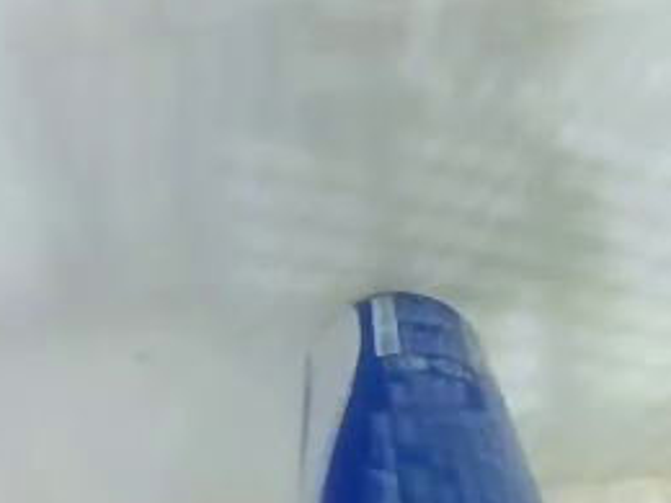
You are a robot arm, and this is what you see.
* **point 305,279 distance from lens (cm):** 25
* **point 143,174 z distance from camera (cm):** 24
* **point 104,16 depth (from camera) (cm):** 23
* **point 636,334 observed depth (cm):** 26
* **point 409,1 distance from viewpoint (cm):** 23
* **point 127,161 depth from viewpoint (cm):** 24
